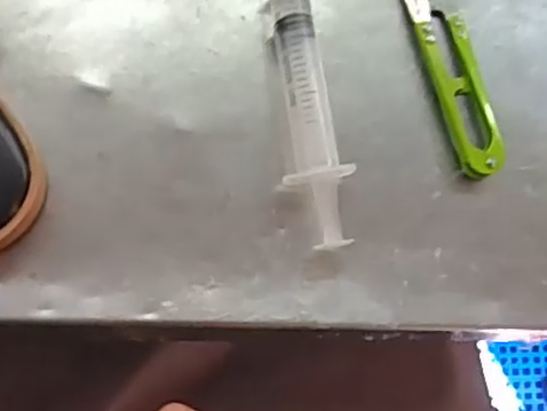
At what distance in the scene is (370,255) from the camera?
282mm

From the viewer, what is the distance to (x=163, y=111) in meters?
0.278

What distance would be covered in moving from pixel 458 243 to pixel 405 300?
32mm

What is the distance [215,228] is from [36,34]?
0.104 m

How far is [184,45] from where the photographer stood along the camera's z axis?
0.284 metres

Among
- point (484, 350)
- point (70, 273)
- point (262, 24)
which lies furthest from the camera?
point (484, 350)

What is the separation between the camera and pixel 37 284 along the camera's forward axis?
0.854ft

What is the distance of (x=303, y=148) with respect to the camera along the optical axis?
273mm

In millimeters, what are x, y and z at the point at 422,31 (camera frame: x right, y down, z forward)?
(61, -71, 295)

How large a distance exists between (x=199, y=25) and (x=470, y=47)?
0.113 meters

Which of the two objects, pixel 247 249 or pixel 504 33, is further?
pixel 504 33

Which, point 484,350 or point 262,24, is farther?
point 484,350

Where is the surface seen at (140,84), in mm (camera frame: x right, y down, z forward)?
(-53, -48, 278)

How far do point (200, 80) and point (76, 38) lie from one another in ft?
0.170

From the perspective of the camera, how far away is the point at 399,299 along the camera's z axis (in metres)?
0.280

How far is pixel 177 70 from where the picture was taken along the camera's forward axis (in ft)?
0.923

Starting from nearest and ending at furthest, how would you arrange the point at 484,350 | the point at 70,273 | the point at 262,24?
1. the point at 70,273
2. the point at 262,24
3. the point at 484,350

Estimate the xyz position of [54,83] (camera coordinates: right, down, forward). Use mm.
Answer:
(-85, -48, 273)

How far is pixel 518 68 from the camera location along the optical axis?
30.5 cm

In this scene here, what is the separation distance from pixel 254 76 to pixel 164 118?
0.134 feet

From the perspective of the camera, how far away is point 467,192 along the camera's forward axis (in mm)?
295

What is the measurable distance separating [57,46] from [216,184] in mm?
83
